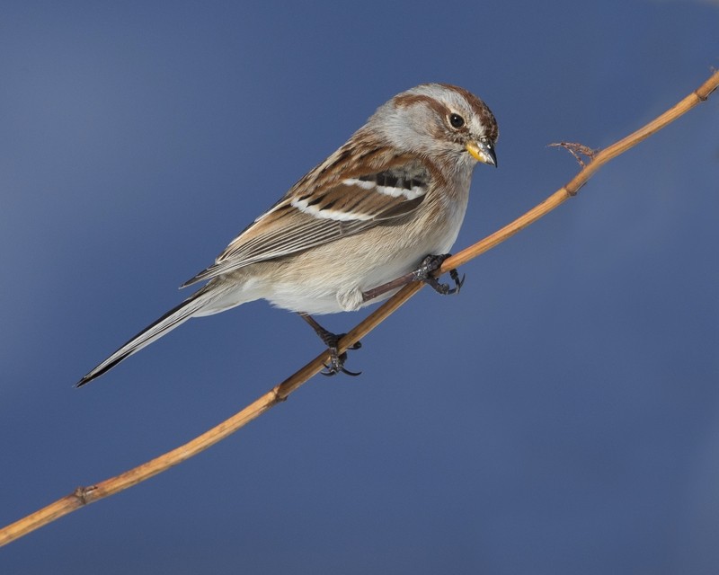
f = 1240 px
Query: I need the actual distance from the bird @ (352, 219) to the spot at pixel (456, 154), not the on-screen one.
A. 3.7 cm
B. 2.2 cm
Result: A. 3.7 cm
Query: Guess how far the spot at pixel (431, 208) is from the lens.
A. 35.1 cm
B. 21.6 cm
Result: A. 35.1 cm
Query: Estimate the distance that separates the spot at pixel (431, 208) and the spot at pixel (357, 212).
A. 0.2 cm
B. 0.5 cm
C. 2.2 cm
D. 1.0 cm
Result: C. 2.2 cm
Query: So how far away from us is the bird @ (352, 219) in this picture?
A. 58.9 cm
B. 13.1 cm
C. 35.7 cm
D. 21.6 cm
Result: C. 35.7 cm
